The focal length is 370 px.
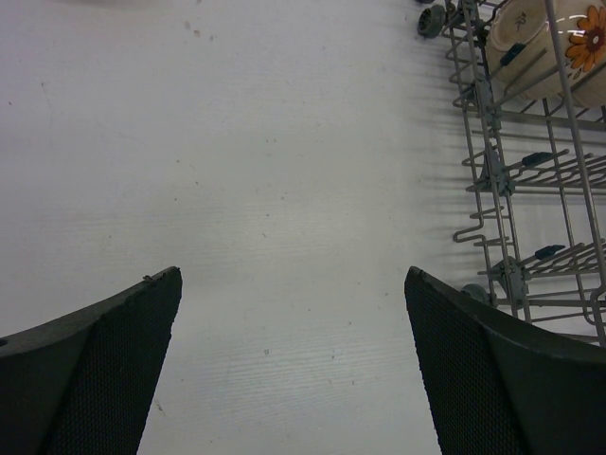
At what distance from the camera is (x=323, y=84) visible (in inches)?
15.47

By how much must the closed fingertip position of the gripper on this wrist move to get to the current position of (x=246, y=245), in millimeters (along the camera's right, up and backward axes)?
(-49, 10, -192)

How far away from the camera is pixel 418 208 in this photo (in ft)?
1.339

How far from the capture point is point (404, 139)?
0.416 metres

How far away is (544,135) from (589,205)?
0.819 ft

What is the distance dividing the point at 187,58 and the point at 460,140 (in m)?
0.319

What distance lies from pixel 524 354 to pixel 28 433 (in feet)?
0.313

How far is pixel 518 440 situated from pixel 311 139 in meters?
0.337

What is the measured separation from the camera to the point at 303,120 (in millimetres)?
379

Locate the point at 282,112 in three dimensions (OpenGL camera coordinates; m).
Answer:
(-0.027, 0.119, -0.373)

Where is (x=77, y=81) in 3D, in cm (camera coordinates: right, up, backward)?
(-20.0, 12.9, -31.5)

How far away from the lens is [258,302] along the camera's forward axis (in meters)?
0.336

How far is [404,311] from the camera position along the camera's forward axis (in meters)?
0.382

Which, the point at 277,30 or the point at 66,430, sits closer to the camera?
the point at 66,430

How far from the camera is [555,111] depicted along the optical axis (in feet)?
1.503

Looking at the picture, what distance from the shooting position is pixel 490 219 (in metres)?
0.431

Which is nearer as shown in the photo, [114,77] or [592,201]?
[592,201]

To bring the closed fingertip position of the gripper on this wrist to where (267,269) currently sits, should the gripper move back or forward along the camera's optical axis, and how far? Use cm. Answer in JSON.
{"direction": "forward", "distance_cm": 19.5}

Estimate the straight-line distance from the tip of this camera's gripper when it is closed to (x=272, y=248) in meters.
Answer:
0.201

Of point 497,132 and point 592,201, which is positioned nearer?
point 592,201

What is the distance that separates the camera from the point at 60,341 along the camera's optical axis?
0.263 ft

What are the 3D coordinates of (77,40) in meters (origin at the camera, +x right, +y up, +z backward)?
(-0.203, 0.167, -0.320)

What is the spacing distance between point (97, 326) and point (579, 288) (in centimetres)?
52.6

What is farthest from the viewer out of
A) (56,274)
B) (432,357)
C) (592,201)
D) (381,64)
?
(381,64)

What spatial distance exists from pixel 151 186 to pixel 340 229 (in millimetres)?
181

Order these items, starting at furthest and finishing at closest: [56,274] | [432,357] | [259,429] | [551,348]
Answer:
[259,429], [56,274], [432,357], [551,348]

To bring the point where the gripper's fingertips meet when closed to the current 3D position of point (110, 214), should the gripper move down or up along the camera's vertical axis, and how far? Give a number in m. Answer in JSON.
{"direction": "up", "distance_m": 0.038}
